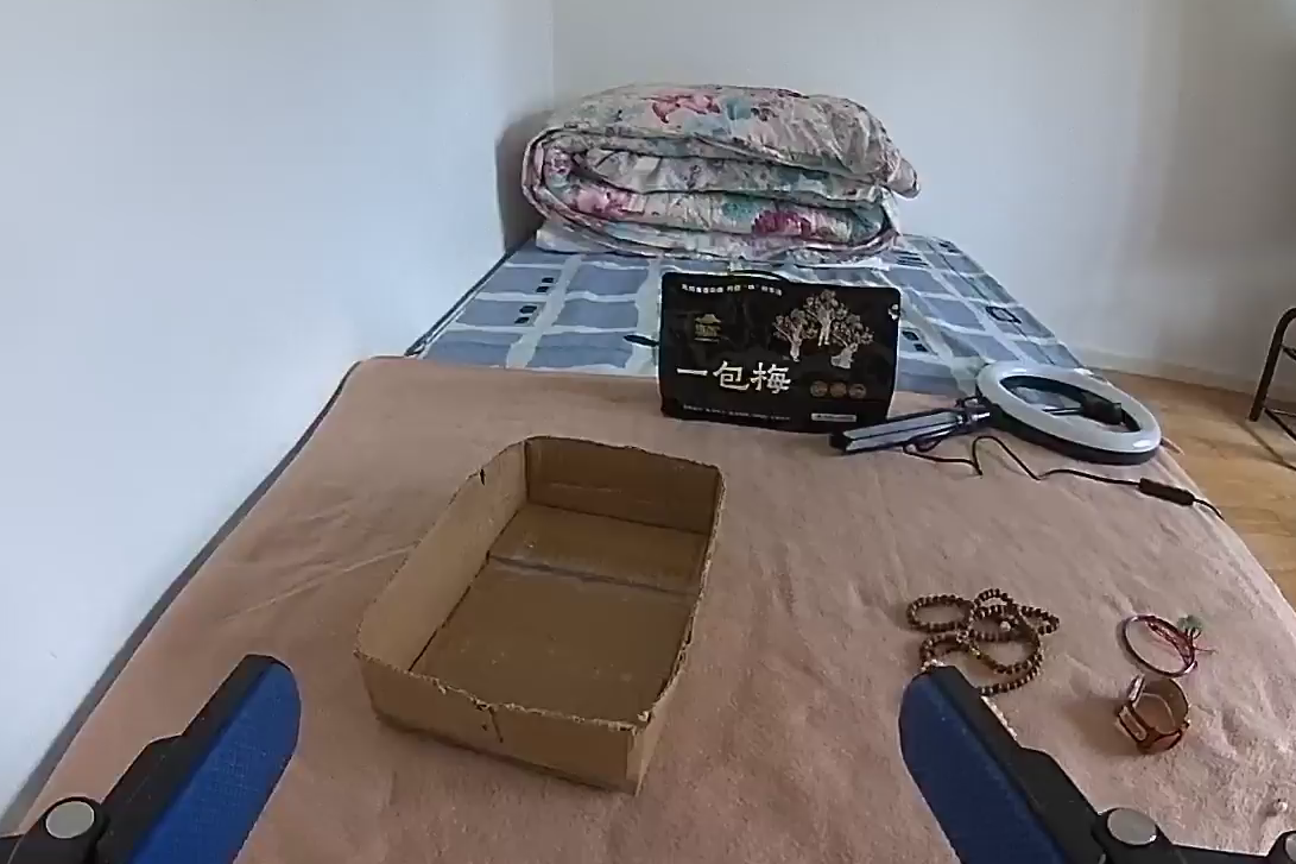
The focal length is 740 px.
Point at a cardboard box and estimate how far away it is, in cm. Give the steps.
Pixel: (532, 629)
Endpoints: (409, 556), (688, 635)
Apparent size = √((688 − 409)² + (635 − 556)²) = 290 px
Real size ≈ 18.8 cm
Distance from the camera = focal length × real size / apparent size = 740 × 18.8 / 290 = 48.0 cm
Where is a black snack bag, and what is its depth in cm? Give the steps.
Pixel: (751, 349)
Endpoints: (660, 340), (894, 363)
Apparent size = √((894 − 660)² + (363 − 340)²) = 235 px
Real size ≈ 23.5 cm
Distance from the camera = focal length × real size / apparent size = 740 × 23.5 / 235 = 74.0 cm
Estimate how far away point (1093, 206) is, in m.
1.564
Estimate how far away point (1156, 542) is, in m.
0.539
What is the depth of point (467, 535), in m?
0.513
